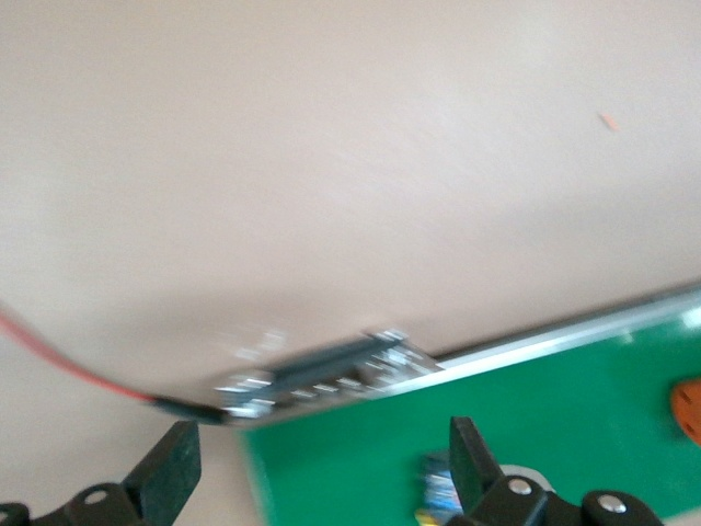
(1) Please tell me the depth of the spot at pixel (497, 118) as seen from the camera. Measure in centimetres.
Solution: 33.4 cm
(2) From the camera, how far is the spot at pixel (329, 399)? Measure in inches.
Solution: 10.4 in
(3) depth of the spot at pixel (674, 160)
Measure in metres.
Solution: 0.361 m
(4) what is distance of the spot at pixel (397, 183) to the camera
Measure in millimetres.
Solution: 326 mm
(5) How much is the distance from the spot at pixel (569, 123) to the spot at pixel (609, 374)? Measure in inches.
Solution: 7.8 in
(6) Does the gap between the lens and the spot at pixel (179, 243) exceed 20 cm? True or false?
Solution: True
